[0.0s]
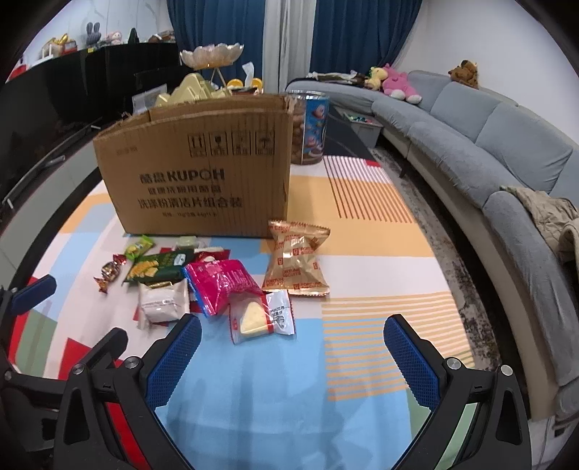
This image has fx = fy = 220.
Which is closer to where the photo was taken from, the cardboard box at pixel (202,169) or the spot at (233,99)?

The cardboard box at pixel (202,169) is the nearer one.

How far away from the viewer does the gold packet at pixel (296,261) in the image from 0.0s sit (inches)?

It's 8.4 in away.

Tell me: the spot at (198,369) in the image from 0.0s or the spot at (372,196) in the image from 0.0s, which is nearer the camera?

The spot at (198,369) in the image from 0.0s is closer to the camera.

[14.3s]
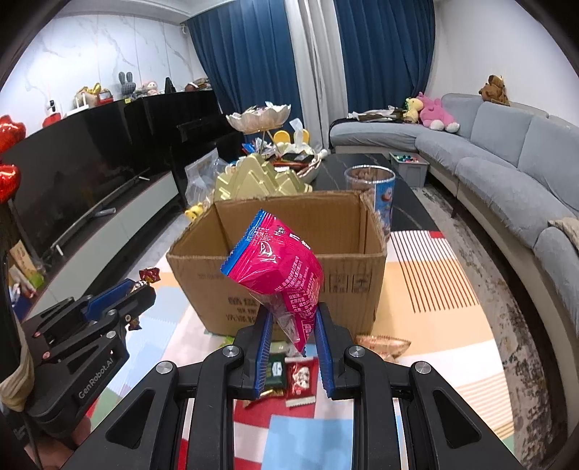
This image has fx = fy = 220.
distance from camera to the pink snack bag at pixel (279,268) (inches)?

Depth: 3.9 in.

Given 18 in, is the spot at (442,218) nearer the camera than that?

nope

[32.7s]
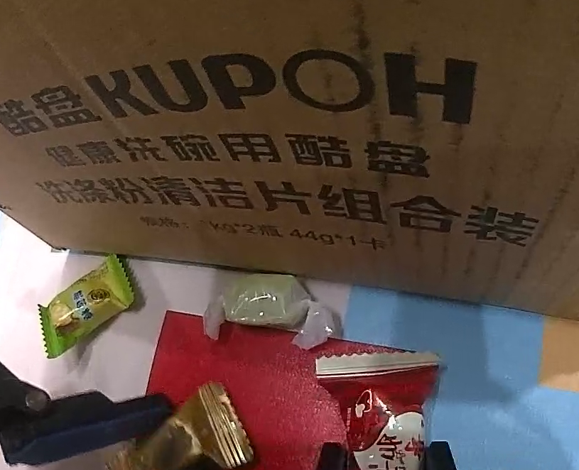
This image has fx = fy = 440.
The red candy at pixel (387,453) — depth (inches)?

It's roughly 3.8 in from the lens.

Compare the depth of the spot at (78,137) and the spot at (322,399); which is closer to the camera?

It's the spot at (78,137).

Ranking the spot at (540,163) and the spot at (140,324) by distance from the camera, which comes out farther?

It's the spot at (140,324).

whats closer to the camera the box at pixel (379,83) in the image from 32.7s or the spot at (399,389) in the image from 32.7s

The box at pixel (379,83) in the image from 32.7s is closer.

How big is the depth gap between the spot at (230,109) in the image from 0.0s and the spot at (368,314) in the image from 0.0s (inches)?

Around 2.4 in deeper.

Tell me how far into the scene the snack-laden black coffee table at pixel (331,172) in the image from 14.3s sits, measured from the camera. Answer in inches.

The snack-laden black coffee table at pixel (331,172) in the image from 14.3s sits about 31.8 in away.

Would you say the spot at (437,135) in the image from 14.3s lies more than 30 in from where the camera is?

yep

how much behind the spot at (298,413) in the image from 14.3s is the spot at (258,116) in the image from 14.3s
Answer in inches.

12.2 in farther.

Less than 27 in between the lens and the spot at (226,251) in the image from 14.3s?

yep

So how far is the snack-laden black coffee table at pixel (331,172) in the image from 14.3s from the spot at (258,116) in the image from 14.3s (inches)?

15.1 in

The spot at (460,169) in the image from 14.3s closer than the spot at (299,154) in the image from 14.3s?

nope

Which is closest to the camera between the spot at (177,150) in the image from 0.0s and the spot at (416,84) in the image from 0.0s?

Going with the spot at (177,150) in the image from 0.0s.

